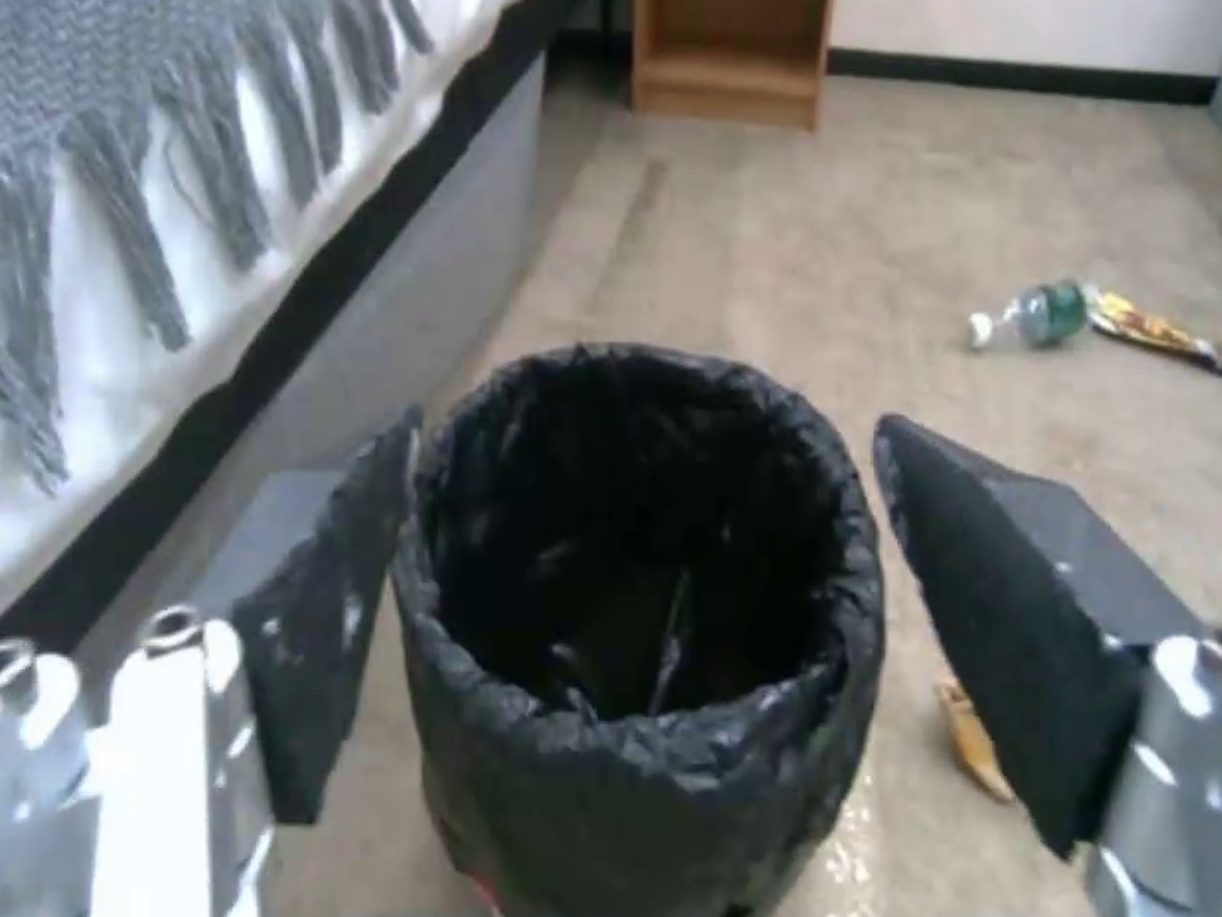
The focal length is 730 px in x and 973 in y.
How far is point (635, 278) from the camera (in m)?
1.119
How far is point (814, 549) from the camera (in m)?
0.414
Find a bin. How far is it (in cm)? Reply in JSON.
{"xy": [635, 607], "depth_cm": 55.4}
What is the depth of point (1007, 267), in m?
1.125
